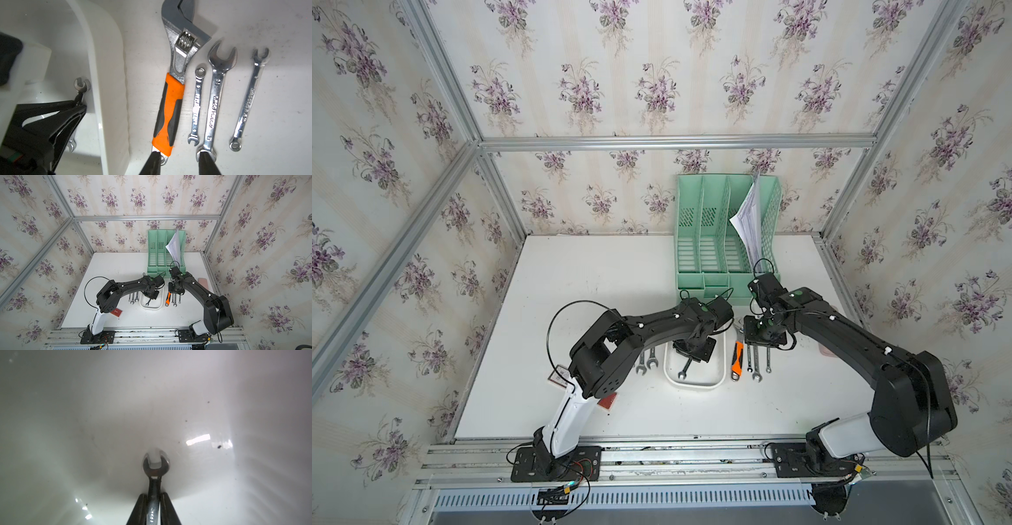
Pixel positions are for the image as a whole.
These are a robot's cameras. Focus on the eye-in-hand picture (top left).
* **the orange wrench at pixel (x=170, y=107) horizontal offset from tool tip:** Left by 0.7 centimetres.
* **forward distance from the gripper tips along the gripper's pointing direction to the orange wrench at pixel (x=170, y=107):** 6.3 centimetres.
